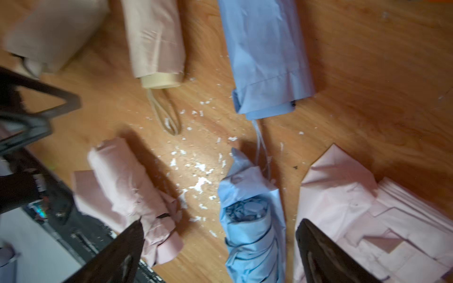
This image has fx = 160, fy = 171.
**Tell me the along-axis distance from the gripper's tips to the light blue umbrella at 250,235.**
0.039 metres

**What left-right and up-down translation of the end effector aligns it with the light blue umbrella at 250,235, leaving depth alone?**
right by 0.028 metres and down by 0.065 metres

